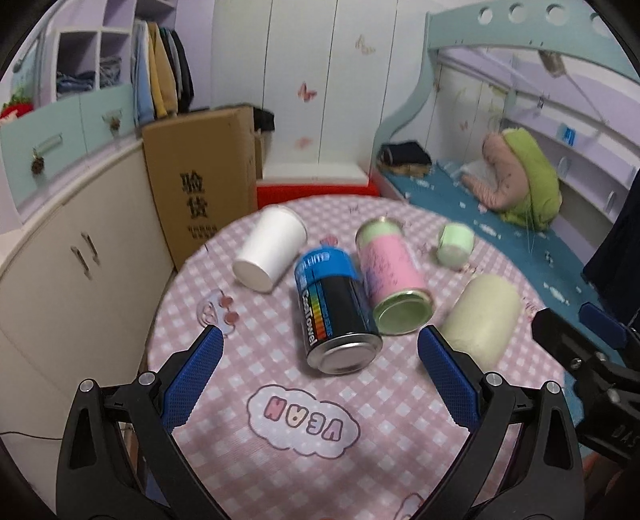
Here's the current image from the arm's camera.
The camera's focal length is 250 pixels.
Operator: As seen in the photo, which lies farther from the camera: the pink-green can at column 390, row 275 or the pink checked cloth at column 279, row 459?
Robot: The pink-green can, by depth.
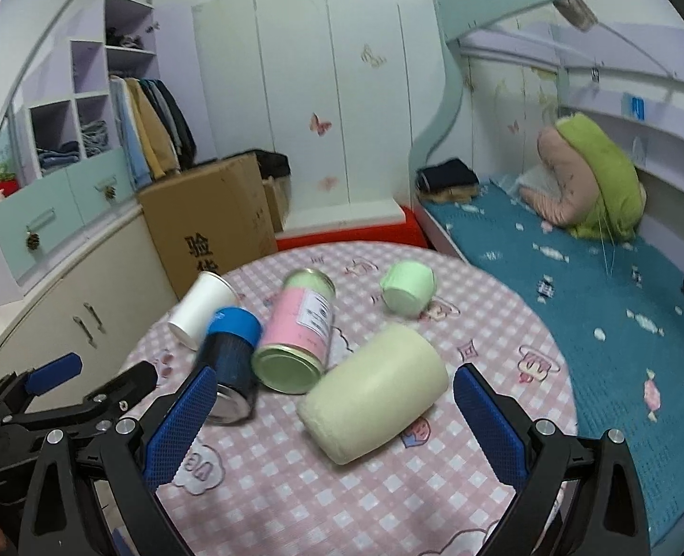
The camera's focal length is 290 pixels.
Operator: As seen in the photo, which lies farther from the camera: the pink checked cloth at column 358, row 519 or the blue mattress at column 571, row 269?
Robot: The blue mattress, by depth.
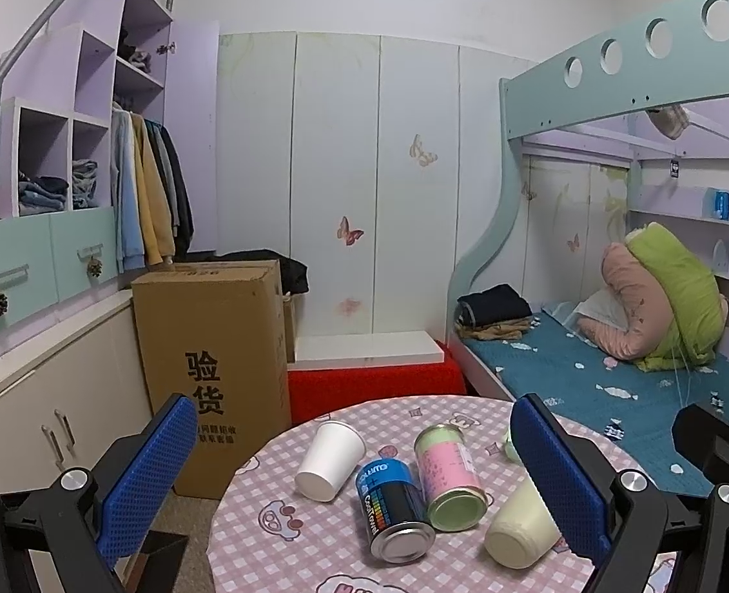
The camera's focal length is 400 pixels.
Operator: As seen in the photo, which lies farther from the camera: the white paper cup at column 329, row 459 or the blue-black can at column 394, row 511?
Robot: The white paper cup, by depth.
